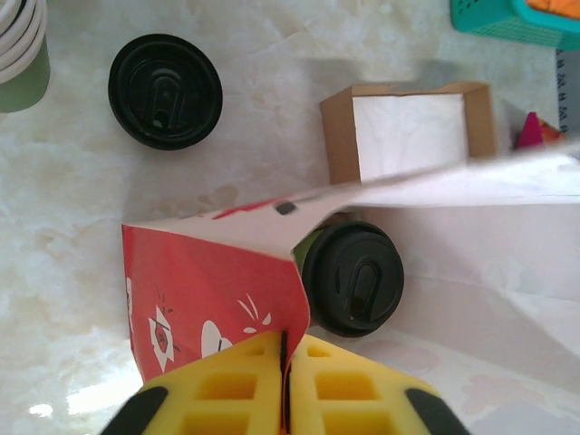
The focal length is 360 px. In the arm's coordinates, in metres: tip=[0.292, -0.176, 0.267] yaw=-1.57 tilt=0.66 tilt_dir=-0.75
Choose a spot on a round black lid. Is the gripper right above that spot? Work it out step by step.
Round black lid: pixel (166, 99)
Where the gripper would land: (153, 260)
Error right in the picture ≈ 0.005 m
Error up in the picture ≈ 0.139 m
Picture right, in the arm's axes = (cos(yaw), sin(yaw)) = (cos(-1.57), sin(-1.57)) = (0.001, -1.000)
Picture up, in the arm's axes = (-sin(yaw), cos(yaw)) = (1.000, 0.001)
Move = error right × picture right + error up × picture up = 0.005 × (0.001, -1.000) + 0.139 × (1.000, 0.001) = (0.139, -0.005) m
New position = tip + move = (0.292, -0.176) + (0.139, -0.005) = (0.431, -0.181) m
Distance to move = √(0.139² + (-0.005)²) = 0.139 m
Lined up (within 0.02 m)? 0.139 ≥ 0.02, so no
